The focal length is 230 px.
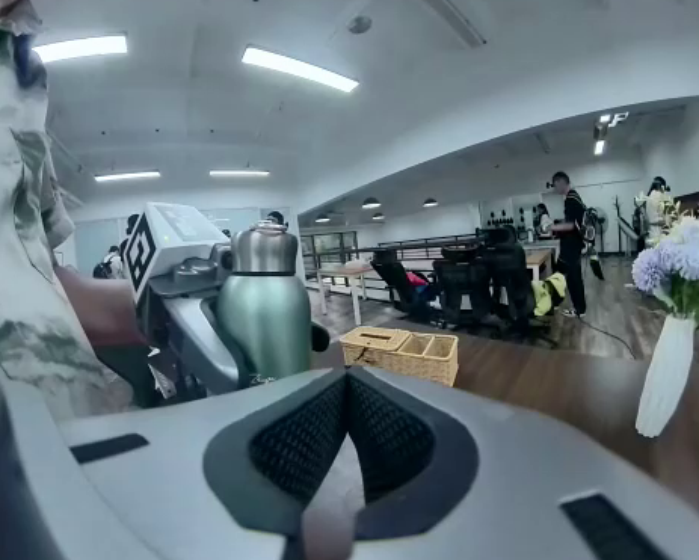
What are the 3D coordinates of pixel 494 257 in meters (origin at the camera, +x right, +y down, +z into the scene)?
(1.152, -0.163, 1.638)

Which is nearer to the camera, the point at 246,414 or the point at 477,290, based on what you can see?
the point at 246,414

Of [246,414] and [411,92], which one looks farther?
[411,92]

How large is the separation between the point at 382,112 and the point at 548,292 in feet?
10.88

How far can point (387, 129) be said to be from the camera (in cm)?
310.7

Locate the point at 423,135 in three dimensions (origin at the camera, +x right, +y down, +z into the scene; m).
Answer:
(1.024, -1.977, 2.704)

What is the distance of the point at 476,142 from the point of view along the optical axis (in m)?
2.22

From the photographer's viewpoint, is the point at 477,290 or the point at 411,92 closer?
the point at 477,290

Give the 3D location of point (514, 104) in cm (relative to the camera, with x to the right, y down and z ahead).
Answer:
(178.1, -183.7, 171.9)

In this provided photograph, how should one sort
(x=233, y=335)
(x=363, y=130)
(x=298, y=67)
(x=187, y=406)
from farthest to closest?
(x=363, y=130)
(x=298, y=67)
(x=233, y=335)
(x=187, y=406)

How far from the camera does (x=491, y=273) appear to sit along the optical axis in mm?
1768

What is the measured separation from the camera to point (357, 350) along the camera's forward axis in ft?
2.03

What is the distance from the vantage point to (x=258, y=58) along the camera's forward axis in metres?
1.35

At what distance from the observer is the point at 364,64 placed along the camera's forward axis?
215.0 cm

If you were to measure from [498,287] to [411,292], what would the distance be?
88.3cm

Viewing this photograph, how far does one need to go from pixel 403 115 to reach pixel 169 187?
4.52 m

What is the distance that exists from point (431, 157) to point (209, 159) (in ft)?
13.73

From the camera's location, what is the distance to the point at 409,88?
2558 millimetres

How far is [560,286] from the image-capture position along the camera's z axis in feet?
4.57

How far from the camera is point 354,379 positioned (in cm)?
10.0

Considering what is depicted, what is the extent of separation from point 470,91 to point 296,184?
14.065 feet

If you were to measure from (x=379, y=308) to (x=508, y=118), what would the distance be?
3.05m

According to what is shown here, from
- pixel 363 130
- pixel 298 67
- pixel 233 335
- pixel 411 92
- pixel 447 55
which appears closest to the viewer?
pixel 233 335
